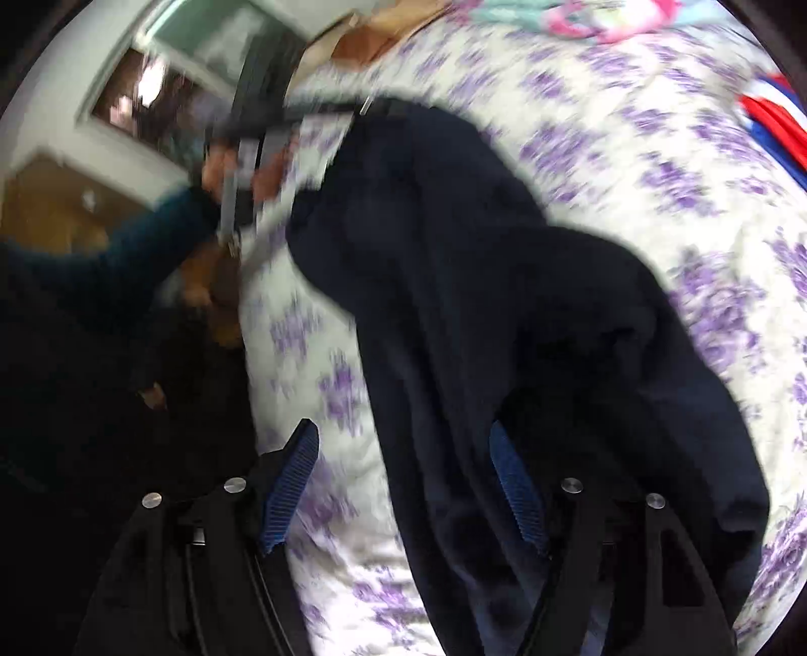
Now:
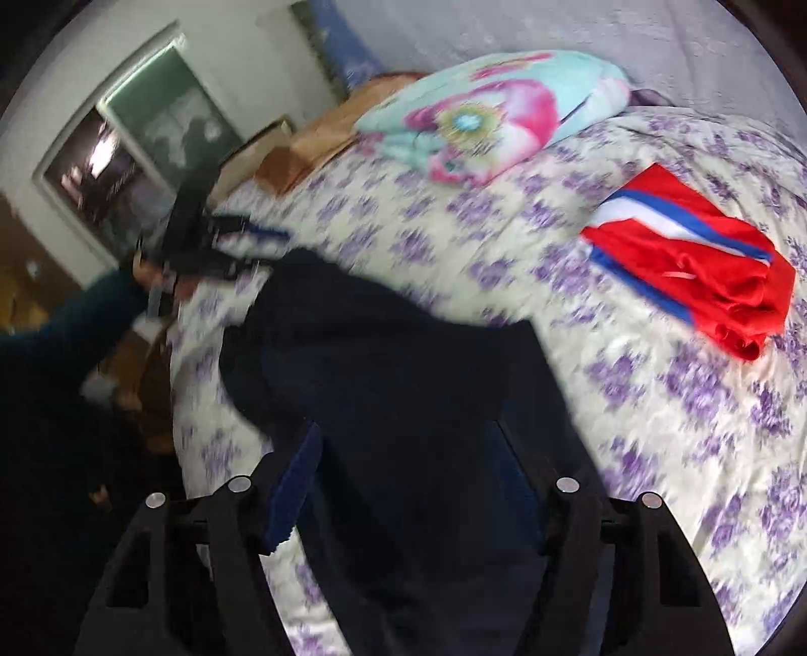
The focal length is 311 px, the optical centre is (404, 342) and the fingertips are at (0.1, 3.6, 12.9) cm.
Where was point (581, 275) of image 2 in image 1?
[744, 145]
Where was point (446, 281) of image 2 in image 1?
[593, 120]
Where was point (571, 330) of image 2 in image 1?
[747, 200]
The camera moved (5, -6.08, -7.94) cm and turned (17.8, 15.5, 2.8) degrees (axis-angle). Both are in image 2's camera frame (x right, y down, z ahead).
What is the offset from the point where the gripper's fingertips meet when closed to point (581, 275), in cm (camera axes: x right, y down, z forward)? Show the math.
Match in image 1: (744, 145)
Lens distortion: too large to triangulate
Depth by eye ≈ 28.5 cm
Right of the camera ≈ 18.9 cm
Down from the camera ≈ -7.1 cm
Offset = (right, down, depth) - fingertips = (18.9, -7.1, 28.5) - (0.1, 3.6, 12.9) = (18.8, -10.7, 15.6) cm
Would the fingertips close on that exact spot? no
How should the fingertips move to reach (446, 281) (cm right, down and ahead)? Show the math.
Match in image 1: (593, 120)
Lens distortion: too large to triangulate
Depth by eye ≈ 34.3 cm
Right of the camera ≈ 4.7 cm
Down from the camera ≈ -6.9 cm
Offset = (right, down, depth) - fingertips = (4.7, -6.9, 34.3) - (0.1, 3.6, 12.9) = (4.6, -10.5, 21.4) cm
Would the fingertips close on that exact spot? no
